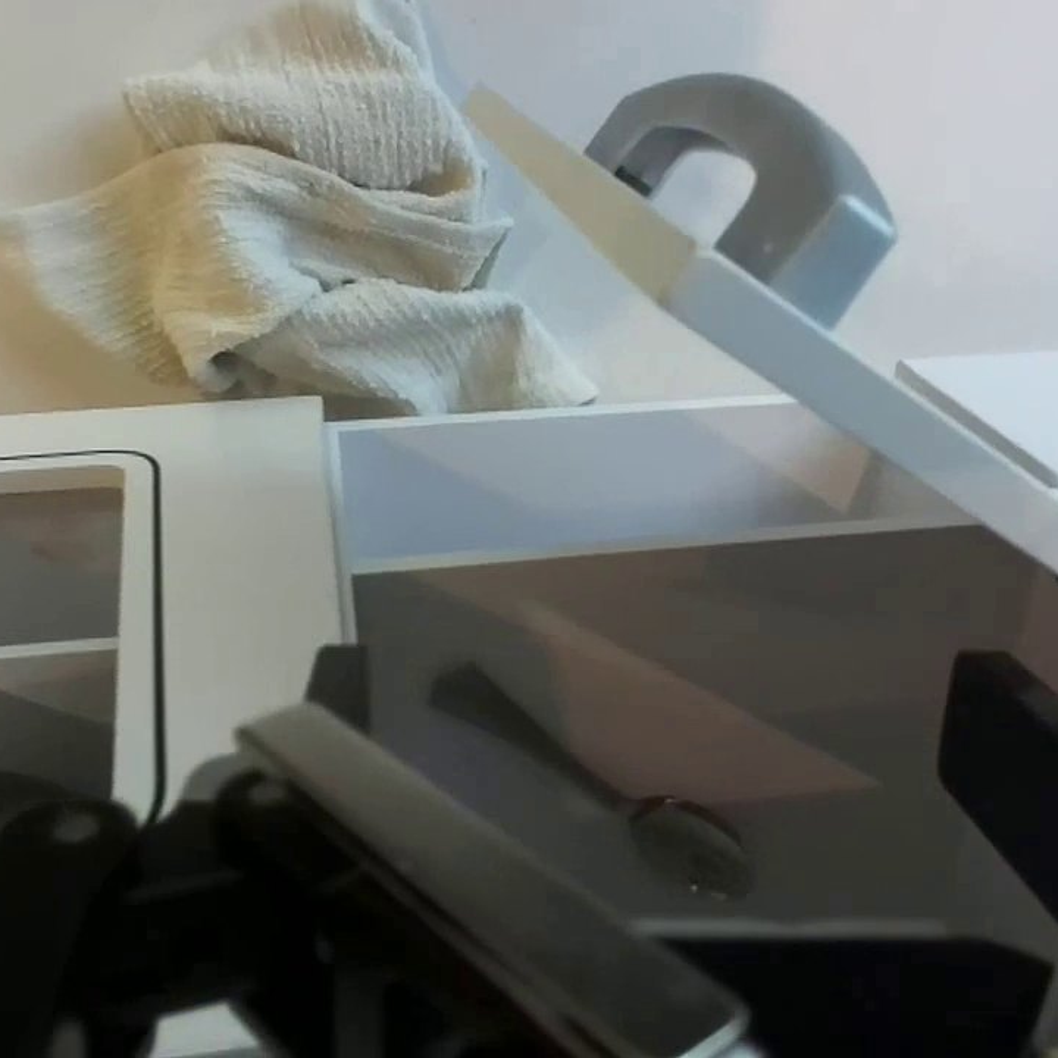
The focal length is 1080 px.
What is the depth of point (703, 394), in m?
0.520
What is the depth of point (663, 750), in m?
0.385
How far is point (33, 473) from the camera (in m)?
0.376
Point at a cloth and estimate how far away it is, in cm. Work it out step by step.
Position in the image: (266, 266)
Opposite edges: (118, 357), (481, 183)
Apparent size = √((481 − 118)² + (357 − 183)²) = 403 px
Physical size ≈ 16.4 cm
Distance from the camera = focal length × physical size ÷ apparent size = 1080 × 16.4 ÷ 403 = 44.0 cm
